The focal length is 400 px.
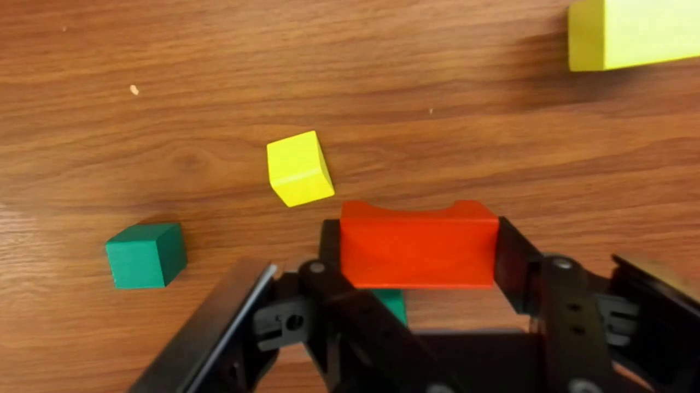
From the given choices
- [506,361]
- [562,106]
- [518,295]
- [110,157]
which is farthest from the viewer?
[110,157]

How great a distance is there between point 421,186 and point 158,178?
0.158m

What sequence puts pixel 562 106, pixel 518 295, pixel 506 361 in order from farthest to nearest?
1. pixel 562 106
2. pixel 518 295
3. pixel 506 361

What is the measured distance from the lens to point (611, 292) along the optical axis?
0.117 metres

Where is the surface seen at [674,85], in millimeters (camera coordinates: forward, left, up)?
(209, -168, 59)

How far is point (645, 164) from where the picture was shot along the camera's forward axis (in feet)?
0.722

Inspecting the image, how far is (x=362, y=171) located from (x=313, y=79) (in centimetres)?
5.9

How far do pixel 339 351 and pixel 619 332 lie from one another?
0.268 feet

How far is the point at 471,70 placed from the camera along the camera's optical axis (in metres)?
0.214

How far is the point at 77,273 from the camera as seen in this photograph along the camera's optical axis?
26.6 centimetres

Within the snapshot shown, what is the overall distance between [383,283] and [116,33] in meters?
0.202

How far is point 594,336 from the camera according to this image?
85 millimetres

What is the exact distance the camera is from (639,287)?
11.0 centimetres

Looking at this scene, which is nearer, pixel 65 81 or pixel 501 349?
pixel 501 349

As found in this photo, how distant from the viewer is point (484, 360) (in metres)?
0.087

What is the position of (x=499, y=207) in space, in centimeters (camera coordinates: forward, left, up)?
(23.3, -8.6, -0.5)

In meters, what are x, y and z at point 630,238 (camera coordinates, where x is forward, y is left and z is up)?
(0.232, -0.161, -0.023)

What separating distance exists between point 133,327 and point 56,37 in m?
0.186

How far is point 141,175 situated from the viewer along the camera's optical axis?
0.244 metres

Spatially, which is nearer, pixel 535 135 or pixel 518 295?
pixel 518 295

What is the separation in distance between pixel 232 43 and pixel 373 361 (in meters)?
0.197

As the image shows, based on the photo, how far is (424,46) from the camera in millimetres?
213

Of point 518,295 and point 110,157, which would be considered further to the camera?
point 110,157
